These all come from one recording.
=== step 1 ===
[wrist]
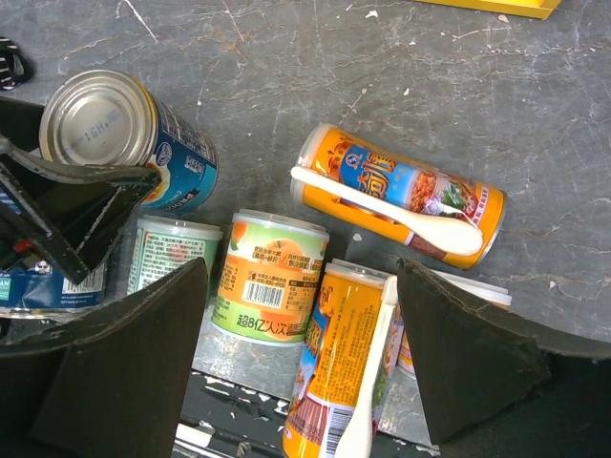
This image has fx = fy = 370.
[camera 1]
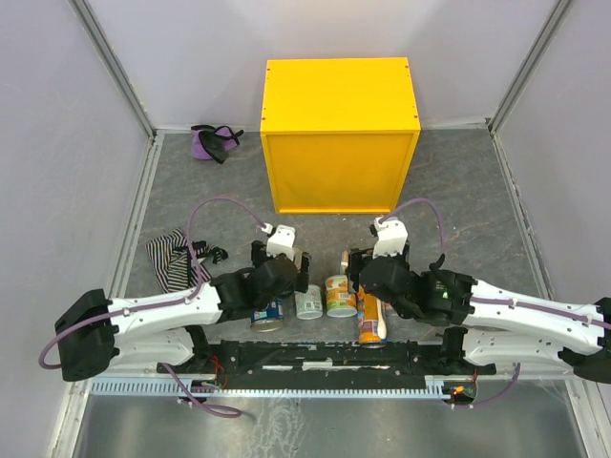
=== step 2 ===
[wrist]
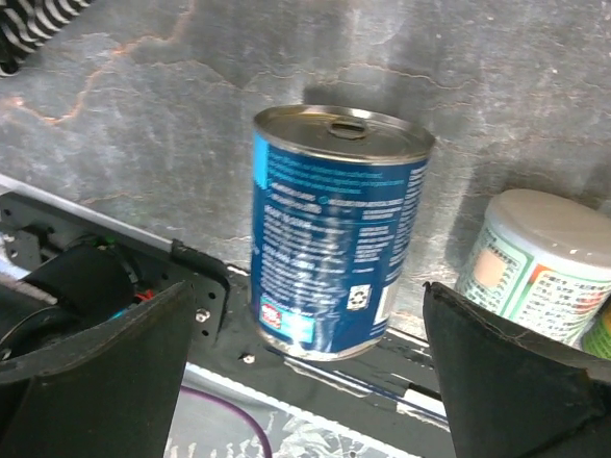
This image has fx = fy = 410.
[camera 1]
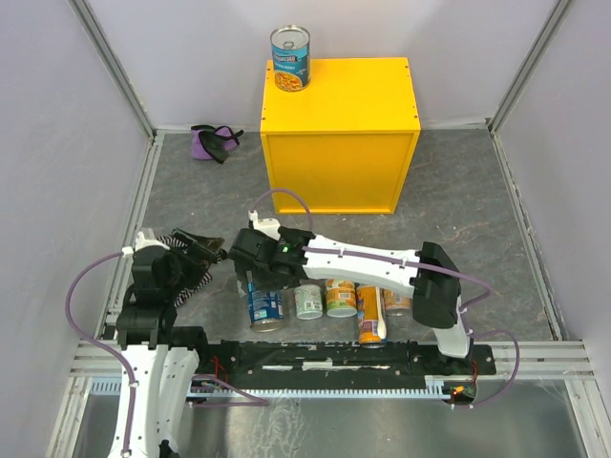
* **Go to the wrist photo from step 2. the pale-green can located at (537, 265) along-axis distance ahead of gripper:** 2.4 centimetres.
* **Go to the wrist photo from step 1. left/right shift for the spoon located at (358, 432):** Right by 3.6 centimetres.
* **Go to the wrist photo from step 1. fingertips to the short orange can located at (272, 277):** 10.7 centimetres.
